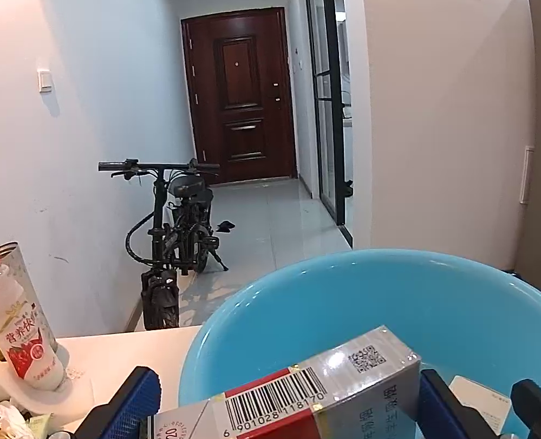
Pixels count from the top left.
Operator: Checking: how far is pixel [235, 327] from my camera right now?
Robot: roughly 0.24 m
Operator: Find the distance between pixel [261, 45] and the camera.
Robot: roughly 3.51 m
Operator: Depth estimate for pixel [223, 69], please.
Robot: roughly 3.59 m
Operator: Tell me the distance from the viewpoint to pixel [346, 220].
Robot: roughly 2.56 m
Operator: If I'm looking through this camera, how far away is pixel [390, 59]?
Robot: roughly 1.24 m
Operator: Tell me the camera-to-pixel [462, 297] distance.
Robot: roughly 0.28 m
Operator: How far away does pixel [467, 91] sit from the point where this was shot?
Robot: roughly 1.27 m
